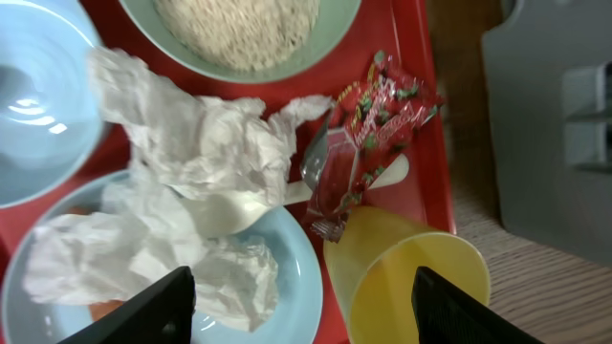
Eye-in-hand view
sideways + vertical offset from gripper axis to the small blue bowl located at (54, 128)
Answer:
14.4 cm left and 1.8 cm up, then it's aligned.
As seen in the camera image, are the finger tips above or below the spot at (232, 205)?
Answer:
In the camera image, the finger tips are below the spot at (232, 205).
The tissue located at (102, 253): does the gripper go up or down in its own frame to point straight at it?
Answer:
In the gripper's own frame, pointing straight at the tissue located at (102, 253) requires the gripper to move down.
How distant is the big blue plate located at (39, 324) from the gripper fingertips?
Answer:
19.8 cm from the fingertips.
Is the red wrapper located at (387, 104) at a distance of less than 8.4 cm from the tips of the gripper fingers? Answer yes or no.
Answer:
no
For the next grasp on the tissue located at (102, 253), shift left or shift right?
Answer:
Hmm, left.
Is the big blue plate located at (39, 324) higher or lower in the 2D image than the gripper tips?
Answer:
The big blue plate located at (39, 324) is lower in the 2D image.
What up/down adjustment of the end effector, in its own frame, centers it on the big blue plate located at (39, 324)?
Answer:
In the gripper's own frame, the vertical correction needed to align with the big blue plate located at (39, 324) is 9.5 cm down.
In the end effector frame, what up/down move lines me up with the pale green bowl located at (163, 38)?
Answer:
Just 6.5 cm up.
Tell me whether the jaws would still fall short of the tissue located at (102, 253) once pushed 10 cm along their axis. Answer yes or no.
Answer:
no
